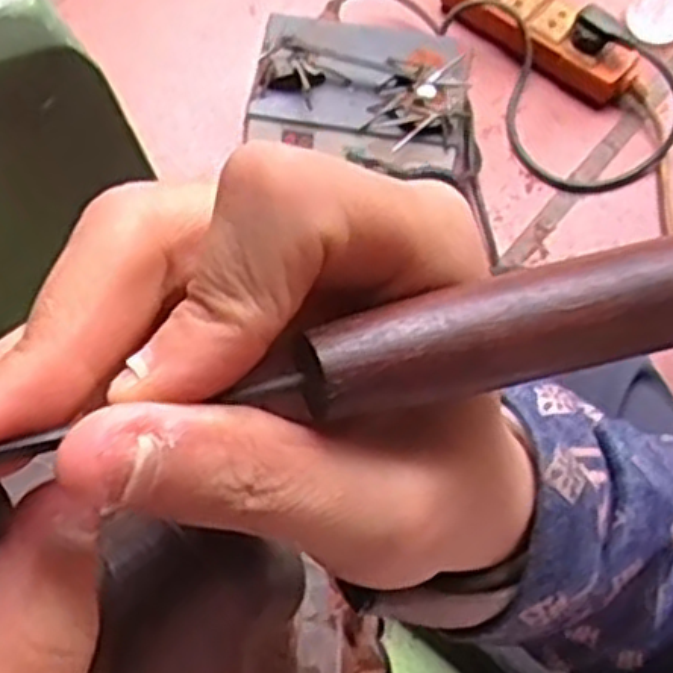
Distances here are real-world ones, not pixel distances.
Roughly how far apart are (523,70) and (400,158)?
0.594 feet

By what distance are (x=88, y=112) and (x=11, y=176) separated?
0.130ft

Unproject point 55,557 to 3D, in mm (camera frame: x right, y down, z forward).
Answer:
(-44, 34, 156)

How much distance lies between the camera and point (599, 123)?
889 millimetres

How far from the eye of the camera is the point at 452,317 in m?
0.156

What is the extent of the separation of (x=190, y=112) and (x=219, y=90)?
33 mm

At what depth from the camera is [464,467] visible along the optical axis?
0.587ft

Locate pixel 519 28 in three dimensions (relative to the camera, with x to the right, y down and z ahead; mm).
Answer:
(161, -272, 890)

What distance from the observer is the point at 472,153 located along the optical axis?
86.0 centimetres

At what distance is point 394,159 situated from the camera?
2.590 feet

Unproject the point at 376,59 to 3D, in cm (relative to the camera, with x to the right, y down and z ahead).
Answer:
(3.3, -22.6, 82.3)

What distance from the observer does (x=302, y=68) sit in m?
0.806

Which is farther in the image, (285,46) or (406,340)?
(285,46)

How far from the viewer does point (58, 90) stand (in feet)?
1.239

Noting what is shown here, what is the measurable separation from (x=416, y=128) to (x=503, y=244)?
0.436ft

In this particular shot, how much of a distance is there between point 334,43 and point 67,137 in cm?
48.5

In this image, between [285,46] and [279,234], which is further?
[285,46]

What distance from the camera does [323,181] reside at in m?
0.142

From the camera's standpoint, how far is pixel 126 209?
155 millimetres
